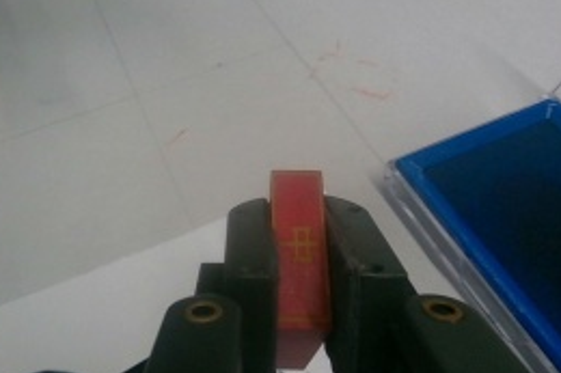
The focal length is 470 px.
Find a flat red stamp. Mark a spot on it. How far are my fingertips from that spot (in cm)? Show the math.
Where the fingertips would meet: pixel (288, 238), depth ≈ 11.2 cm
Flat red stamp: pixel (298, 266), depth ≈ 9.1 cm
Ahead = object depth − fingertip depth = 9.1 − 11.2 = -2.1 cm
Right of the fingertips ≈ 0.0 cm
Down from the fingertips ≈ 0.4 cm
Total distance = √(ahead² + right² + down²) = √((-2.1)² + 0.0² + 0.4²) = 2.1 cm
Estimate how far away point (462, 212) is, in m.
0.181
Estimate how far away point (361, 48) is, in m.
0.263
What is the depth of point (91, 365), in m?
0.172
